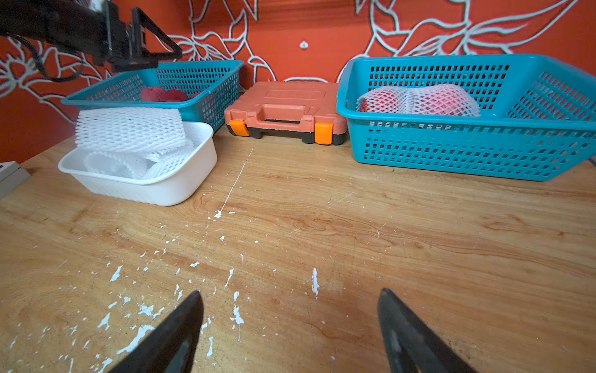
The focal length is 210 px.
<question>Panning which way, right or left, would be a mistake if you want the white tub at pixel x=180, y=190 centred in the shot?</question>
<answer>right</answer>
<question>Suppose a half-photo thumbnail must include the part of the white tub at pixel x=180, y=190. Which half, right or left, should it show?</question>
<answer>left</answer>
